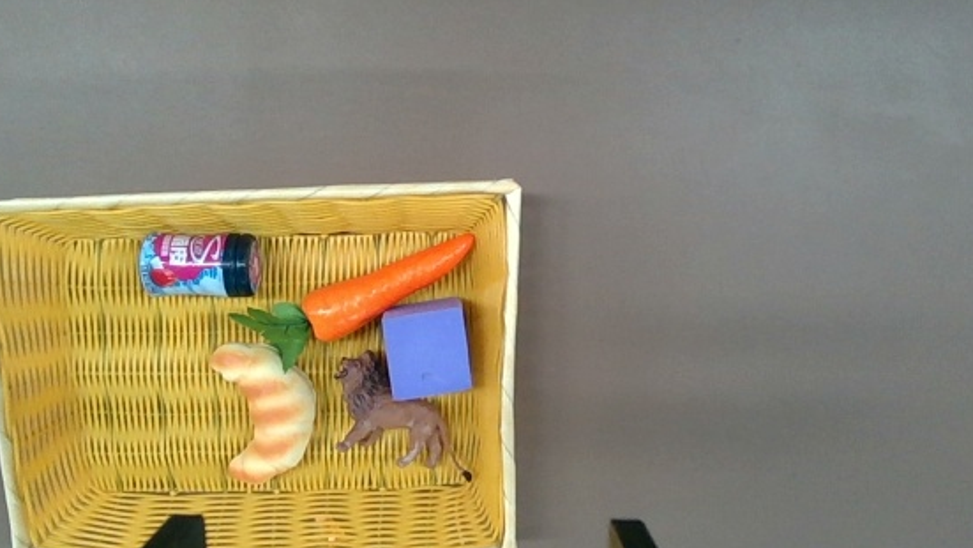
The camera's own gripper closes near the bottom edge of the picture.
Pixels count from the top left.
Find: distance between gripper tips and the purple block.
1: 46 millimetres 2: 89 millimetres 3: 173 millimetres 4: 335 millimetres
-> 4
